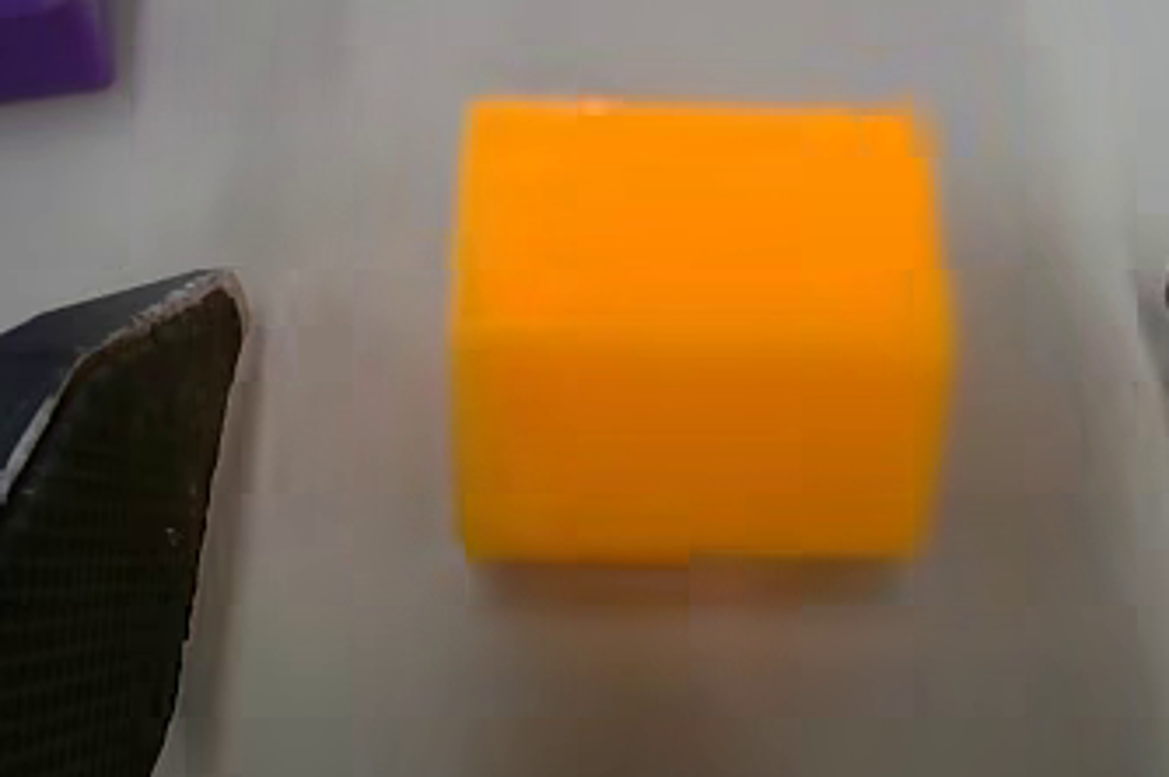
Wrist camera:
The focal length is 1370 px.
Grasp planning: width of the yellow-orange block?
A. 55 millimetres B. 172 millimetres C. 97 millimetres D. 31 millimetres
D.
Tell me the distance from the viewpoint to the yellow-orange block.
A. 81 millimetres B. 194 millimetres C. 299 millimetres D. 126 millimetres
A.
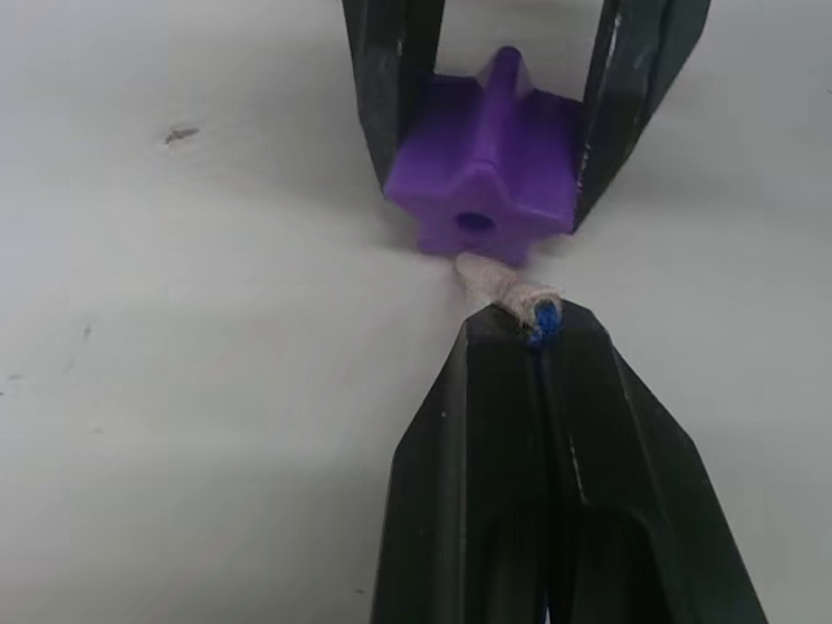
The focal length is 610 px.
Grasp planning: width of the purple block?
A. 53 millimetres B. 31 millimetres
B.
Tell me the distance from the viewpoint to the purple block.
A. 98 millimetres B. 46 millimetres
A.
